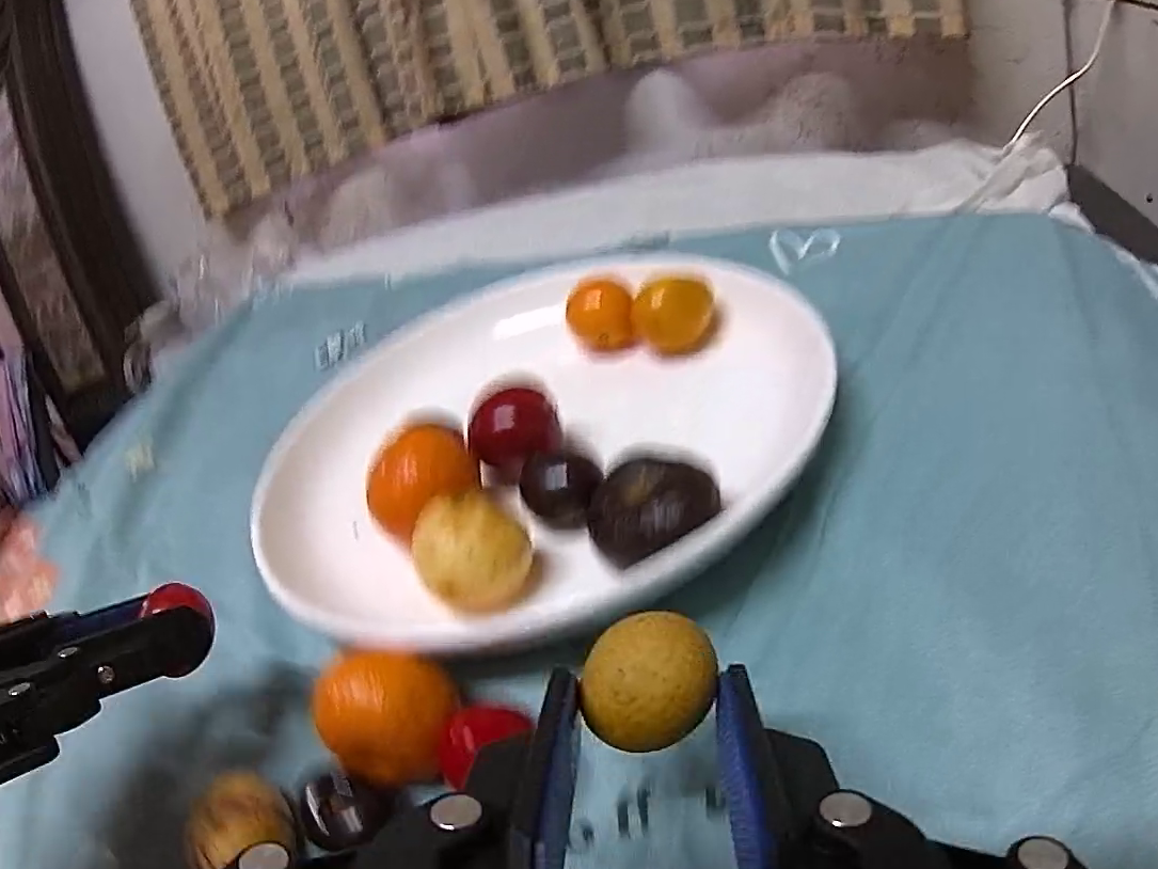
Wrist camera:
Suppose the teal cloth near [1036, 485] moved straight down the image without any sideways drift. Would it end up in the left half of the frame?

no

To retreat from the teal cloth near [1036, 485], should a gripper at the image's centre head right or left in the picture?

left

